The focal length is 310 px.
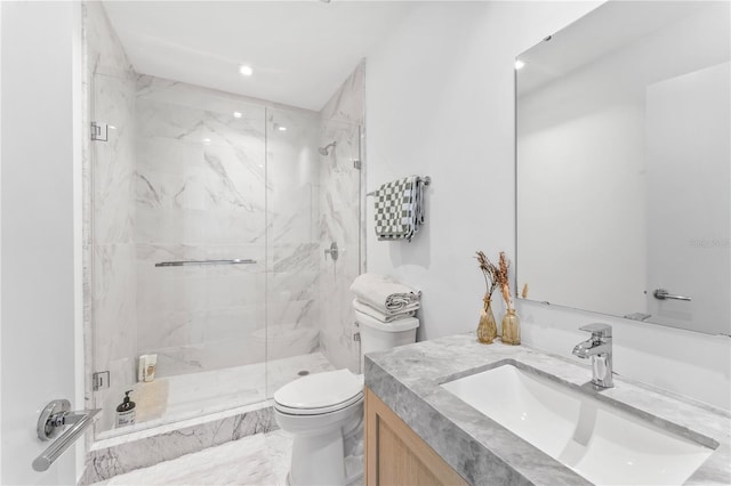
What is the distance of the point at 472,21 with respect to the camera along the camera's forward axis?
128 cm

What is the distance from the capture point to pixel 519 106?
1.08m

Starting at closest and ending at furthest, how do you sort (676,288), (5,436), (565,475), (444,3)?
(5,436)
(565,475)
(676,288)
(444,3)

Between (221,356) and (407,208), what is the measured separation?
197 cm

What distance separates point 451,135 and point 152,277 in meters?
2.30

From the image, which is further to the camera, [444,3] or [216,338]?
[216,338]

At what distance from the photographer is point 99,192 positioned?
1700mm

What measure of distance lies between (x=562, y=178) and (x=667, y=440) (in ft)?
2.29

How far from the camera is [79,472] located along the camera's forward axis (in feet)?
4.81

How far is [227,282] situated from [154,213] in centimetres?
73

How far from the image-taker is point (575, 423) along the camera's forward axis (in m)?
0.76

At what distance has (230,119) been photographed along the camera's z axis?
7.97ft

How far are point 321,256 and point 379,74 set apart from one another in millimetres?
1440

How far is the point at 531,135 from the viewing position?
1054mm

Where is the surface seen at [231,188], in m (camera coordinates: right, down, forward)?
(-1.07, -0.43, 2.47)

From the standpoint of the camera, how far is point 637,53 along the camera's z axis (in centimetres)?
80

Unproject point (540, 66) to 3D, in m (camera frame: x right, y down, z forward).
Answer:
(0.58, -0.59, 1.02)

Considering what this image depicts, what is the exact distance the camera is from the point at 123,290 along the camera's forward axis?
205 cm

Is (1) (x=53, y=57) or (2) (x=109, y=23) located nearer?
(1) (x=53, y=57)

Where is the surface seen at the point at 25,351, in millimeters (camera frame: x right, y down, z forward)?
(-497, 160, 452)

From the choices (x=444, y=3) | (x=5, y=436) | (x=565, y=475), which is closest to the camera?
(x=5, y=436)

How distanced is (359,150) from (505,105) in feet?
4.13
